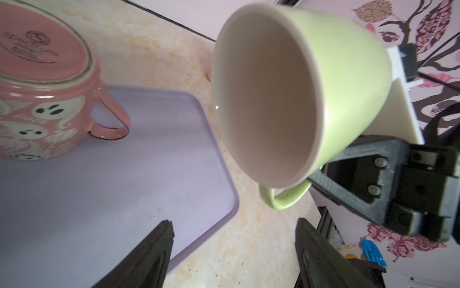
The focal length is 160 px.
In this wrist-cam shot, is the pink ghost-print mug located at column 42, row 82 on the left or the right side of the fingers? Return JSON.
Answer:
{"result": "left"}
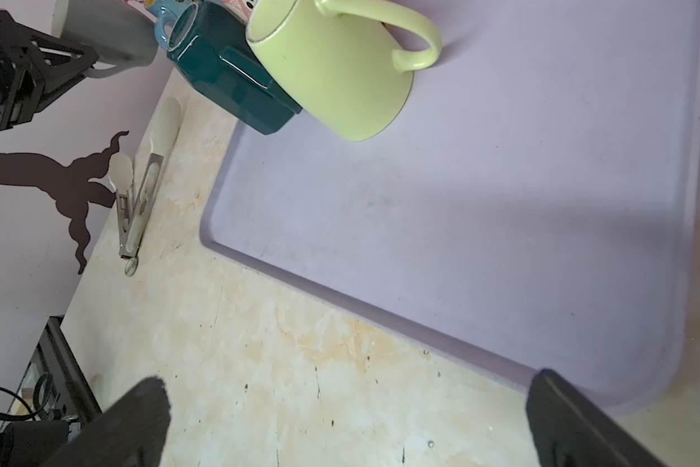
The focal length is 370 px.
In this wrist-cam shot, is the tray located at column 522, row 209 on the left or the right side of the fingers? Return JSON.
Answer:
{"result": "right"}
